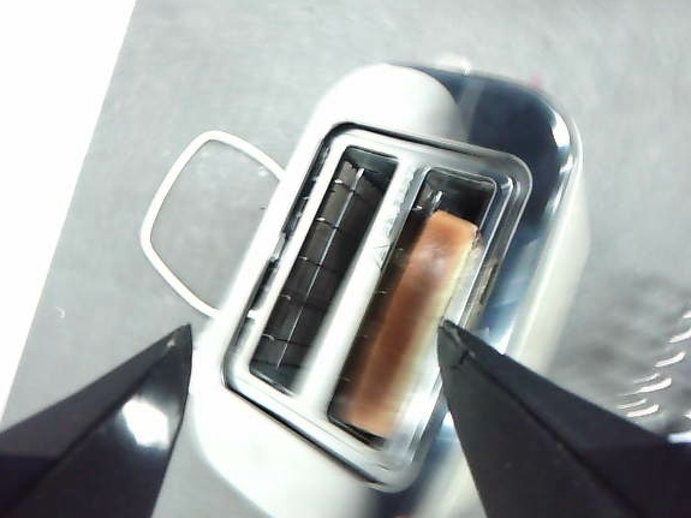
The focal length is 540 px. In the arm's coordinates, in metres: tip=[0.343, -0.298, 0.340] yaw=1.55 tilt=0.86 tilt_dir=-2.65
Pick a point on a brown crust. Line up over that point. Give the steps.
Brown crust: at (387, 362)
Spot straight below the gripper: (538, 405)
Error right in the picture ≈ -0.035 m
Error up in the picture ≈ 0.012 m
Picture right, in the arm's axes = (cos(yaw), sin(yaw)) = (cos(1.55), sin(1.55)) = (0.021, 1.000)
Picture up, in the arm's axes = (-sin(yaw), cos(yaw)) = (-1.000, 0.021)
Move = error right * picture right + error up * picture up = -0.035 * (0.021, 1.000) + 0.012 * (-1.000, 0.021) = (-0.013, -0.035) m
Target = tip + move = (0.343, -0.298) + (-0.013, -0.035) = (0.330, -0.333) m
Length of the move = sqrt((-0.013)^2 + (-0.035)^2) = 0.037 m
Already lined up (within 0.02 m)? 0.037 >= 0.02, so no
